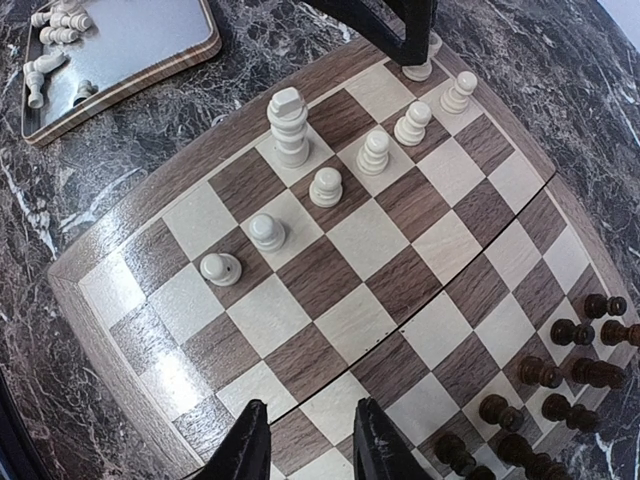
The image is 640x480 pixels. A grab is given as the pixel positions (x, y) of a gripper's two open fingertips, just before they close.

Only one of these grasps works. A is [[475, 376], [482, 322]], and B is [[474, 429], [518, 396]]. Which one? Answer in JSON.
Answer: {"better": "B", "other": "misses"}

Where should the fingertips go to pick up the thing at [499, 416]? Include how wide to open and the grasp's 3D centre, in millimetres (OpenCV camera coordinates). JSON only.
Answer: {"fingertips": [[466, 416], [521, 404]], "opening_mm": 34, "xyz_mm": [96, 89, 147]}

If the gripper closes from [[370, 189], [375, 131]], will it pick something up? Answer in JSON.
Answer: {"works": true}

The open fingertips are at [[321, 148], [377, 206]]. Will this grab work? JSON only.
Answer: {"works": false, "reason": "slips"}

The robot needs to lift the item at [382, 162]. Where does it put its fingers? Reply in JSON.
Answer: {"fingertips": [[344, 167], [399, 151]]}

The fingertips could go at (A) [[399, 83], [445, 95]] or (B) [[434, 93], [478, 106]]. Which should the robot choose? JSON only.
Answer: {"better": "B", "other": "finger_hits_object"}

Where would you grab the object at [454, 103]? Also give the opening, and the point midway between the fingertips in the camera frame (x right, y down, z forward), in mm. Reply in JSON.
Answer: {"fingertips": [[435, 73], [477, 125]], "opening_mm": 39, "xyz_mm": [83, -81, 173]}

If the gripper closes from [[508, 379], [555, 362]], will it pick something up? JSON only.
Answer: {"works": true}

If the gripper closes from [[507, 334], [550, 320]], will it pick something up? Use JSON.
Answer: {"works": false, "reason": "misses"}

